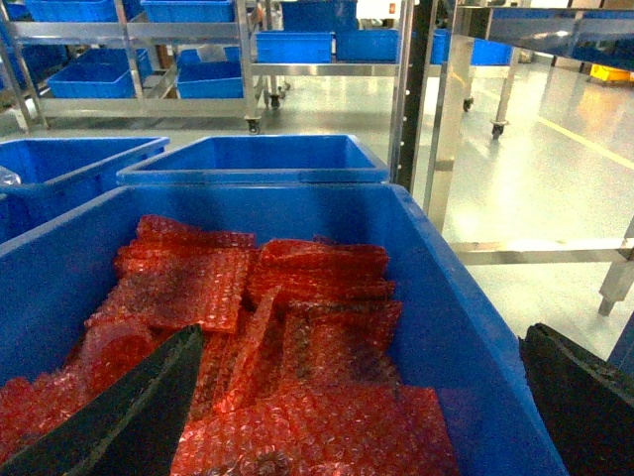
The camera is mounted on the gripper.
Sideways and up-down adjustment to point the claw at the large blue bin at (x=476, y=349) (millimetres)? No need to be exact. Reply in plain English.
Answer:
69 mm right and 79 mm down.
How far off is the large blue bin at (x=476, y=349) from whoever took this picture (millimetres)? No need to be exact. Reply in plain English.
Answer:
Estimated at 205 mm.
